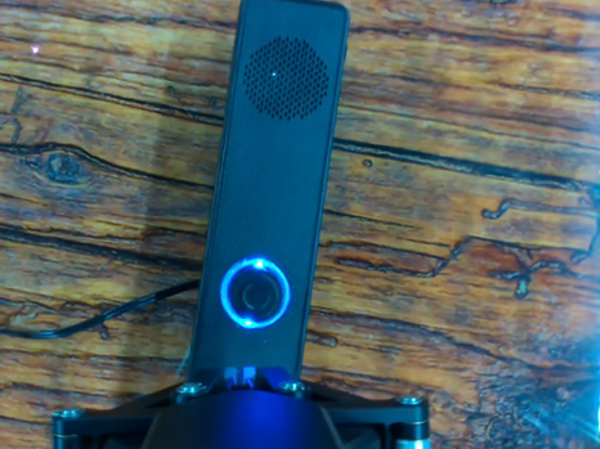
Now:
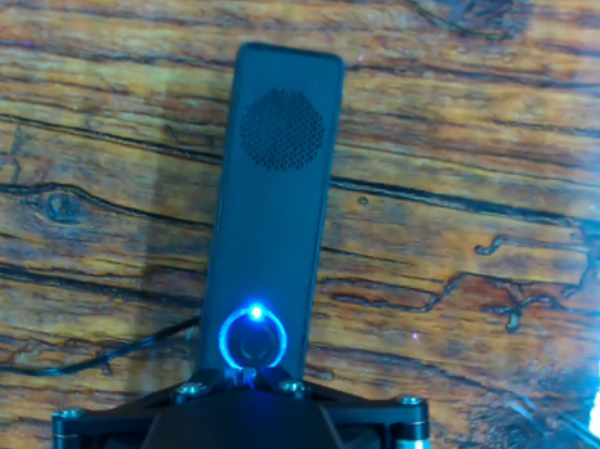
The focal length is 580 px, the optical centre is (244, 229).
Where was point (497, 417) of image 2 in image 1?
[507, 387]
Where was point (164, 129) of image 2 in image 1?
[166, 90]
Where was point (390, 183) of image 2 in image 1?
[395, 145]
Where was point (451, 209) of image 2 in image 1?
[457, 172]
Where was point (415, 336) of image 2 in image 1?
[421, 301]
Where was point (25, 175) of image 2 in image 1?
[25, 135]
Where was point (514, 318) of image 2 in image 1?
[523, 284]
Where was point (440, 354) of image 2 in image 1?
[447, 320]
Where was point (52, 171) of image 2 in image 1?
[52, 131]
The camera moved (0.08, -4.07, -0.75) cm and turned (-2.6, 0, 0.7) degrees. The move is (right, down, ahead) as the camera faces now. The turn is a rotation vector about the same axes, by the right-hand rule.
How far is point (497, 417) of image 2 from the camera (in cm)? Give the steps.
In image 1: (507, 387)
Lens distortion: small
With the camera's turn undone = (507, 387) rotated by (2.6, 0, -0.7) degrees = (506, 356)
Shift in y = 356 − 417 = -61 px
Pixels from centre = 356 − 229 = 127 px
Depth = (focal length × move down − pixels from centre × move ahead) / shift = (580 × (-4.07) − 127 × (-0.75)) / (-61) = (-2360.6 − (-95.25)) / (-61) = -2265.35 / (-61) = 37.1 cm
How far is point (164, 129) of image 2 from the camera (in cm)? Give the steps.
In image 1: (166, 90)
Lens distortion: small
With the camera's turn undone = (166, 90) rotated by (2.6, 0, -0.7) degrees = (163, 63)
Shift in y = 63 − 129 = -66 px
Pixels from centre = 63 − 229 = -166 px
Depth = (focal length × move down − pixels from centre × move ahead) / shift = (580 × (-4.07) − (-166) × (-0.75)) / (-66) = (-2360.6 − 124.5) / (-66) = -2485.1 / (-66) = 37.7 cm
